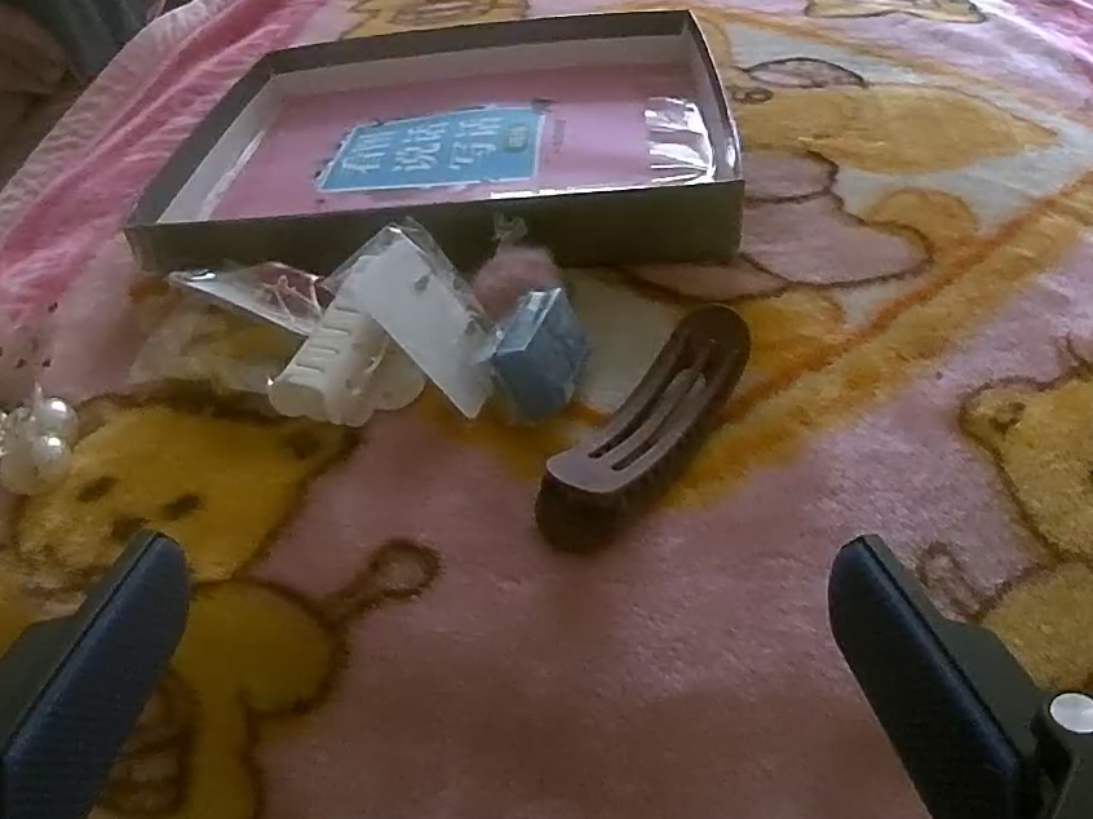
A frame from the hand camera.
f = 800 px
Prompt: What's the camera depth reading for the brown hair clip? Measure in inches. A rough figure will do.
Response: 10

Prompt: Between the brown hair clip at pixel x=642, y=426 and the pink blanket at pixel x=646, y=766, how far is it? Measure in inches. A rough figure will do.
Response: 5

